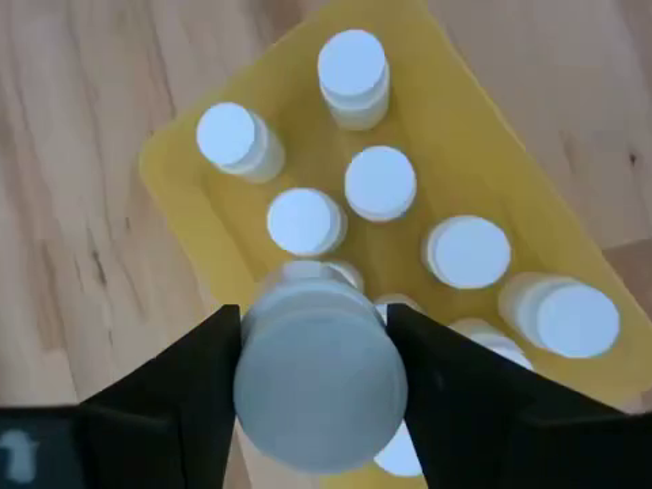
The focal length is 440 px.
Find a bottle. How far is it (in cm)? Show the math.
Position in the image: (238, 143)
Opposite edges: (216, 168), (263, 121)
Span in the image = √((263 - 216)² + (168 - 121)²) = 66 px
Physical span ≈ 3.8 cm
Depth = focal length · physical span / span in the image = 440 · 3.8 / 66 = 25.3 cm
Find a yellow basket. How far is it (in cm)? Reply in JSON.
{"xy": [482, 178], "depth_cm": 28.7}
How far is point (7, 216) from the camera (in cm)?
38.2
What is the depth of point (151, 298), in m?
0.348
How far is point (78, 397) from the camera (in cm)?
36.6
